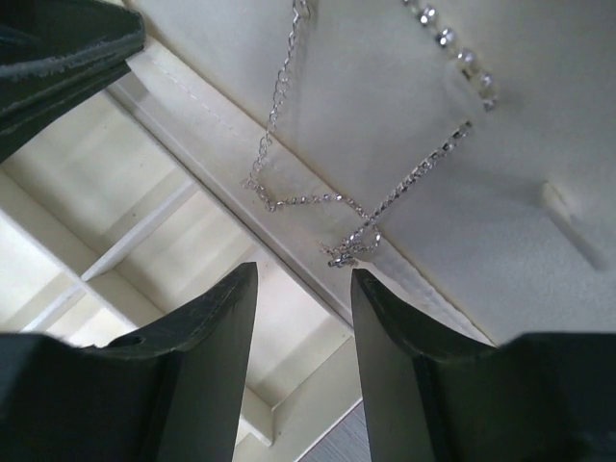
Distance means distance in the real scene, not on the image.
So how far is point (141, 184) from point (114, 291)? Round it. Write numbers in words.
Six centimetres.

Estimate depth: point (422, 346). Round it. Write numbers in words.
Seven centimetres.

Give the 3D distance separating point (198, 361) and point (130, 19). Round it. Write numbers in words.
Twelve centimetres.

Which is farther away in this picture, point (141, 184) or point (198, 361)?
Point (141, 184).

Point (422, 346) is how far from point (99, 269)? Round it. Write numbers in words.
Nineteen centimetres.

